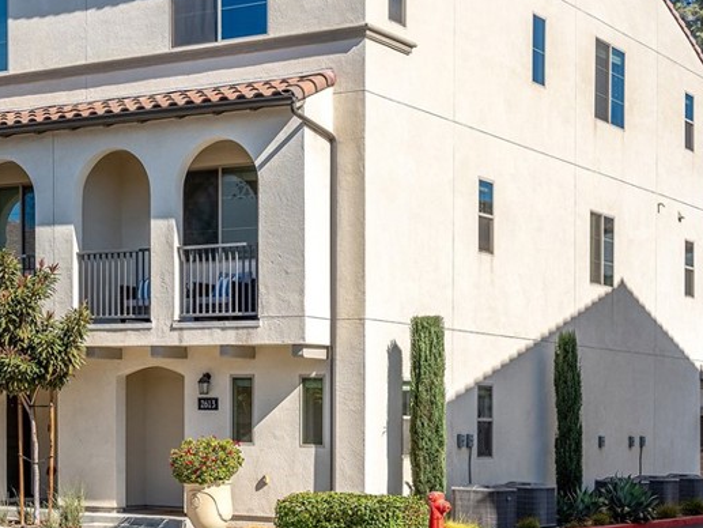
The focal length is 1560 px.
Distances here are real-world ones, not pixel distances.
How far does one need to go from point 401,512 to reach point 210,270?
475 centimetres

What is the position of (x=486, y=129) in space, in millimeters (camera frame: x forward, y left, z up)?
(26951, -2303, 2300)

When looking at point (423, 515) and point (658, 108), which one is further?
point (658, 108)

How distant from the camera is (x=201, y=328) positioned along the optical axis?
2348cm

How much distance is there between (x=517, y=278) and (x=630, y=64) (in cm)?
727

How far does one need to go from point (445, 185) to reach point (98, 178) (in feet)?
19.0

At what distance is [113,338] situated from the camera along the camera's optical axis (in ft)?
79.9

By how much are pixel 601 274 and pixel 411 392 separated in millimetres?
8721

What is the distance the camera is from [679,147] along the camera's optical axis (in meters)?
35.6

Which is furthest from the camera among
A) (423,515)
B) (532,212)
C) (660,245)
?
(660,245)

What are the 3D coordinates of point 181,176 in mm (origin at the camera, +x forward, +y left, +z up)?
(23867, 2609, 1345)

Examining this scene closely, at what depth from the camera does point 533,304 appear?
28665 mm

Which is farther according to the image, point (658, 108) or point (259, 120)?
point (658, 108)

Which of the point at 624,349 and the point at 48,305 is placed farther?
the point at 624,349

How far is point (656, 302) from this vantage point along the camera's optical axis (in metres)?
34.1

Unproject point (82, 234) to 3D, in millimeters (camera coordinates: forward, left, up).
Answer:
(25264, 4389, 471)

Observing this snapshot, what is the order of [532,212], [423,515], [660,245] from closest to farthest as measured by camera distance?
[423,515] → [532,212] → [660,245]

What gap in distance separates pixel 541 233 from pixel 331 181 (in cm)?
679

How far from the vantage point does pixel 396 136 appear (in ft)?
79.4

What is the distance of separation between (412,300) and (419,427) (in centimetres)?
212

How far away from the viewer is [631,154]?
3308cm

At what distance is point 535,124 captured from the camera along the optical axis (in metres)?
28.8

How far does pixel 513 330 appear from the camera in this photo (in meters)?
27.9
